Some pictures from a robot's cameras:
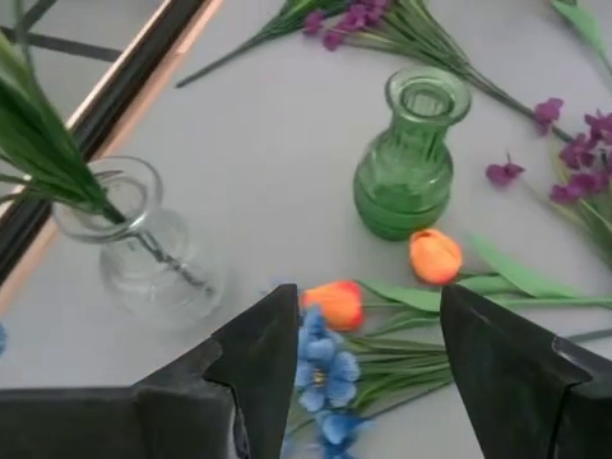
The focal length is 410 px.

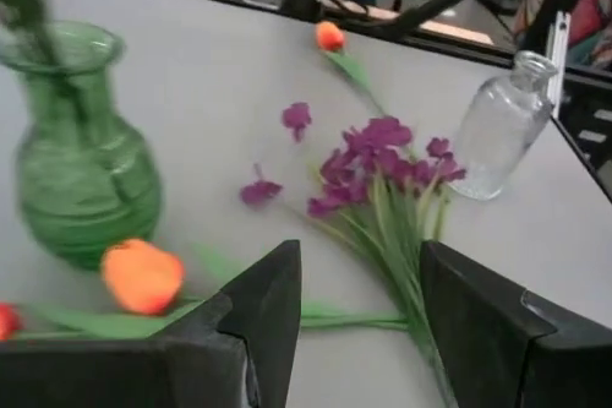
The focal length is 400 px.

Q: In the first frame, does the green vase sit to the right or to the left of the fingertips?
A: Right
